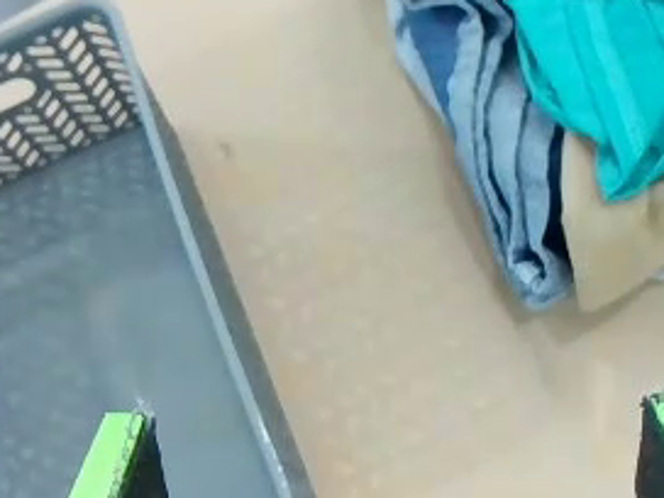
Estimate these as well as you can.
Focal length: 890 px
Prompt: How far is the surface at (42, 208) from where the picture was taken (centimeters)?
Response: 55.4 centimeters, roughly.

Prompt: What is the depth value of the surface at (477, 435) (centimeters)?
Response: I'd estimate 47.1 centimeters.

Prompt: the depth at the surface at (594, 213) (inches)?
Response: I'd say 15.7 inches.

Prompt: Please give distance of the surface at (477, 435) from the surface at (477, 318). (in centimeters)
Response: My estimate is 6.6 centimeters.

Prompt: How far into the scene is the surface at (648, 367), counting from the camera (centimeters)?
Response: Estimated at 46.5 centimeters.

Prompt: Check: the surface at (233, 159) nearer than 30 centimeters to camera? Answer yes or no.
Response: no

